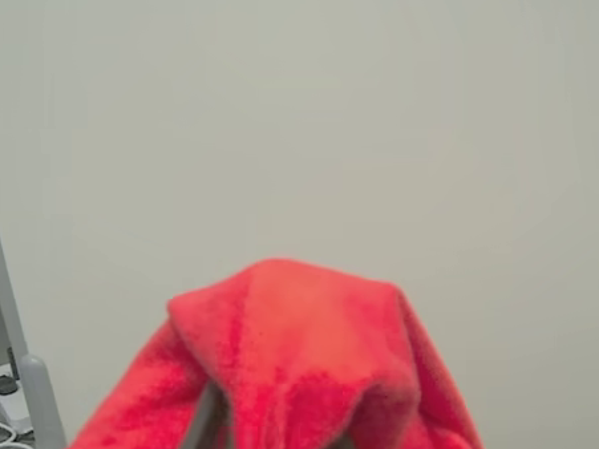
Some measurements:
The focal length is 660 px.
Comparing pixel column 550, row 40 with pixel column 109, row 20, the nearer to the camera is pixel column 550, row 40.
The picture puts pixel column 69, row 110 at a depth of 27.7 inches.
In the real scene, pixel column 550, row 40 and pixel column 379, row 89 are separated by 5.7 inches, point to point.
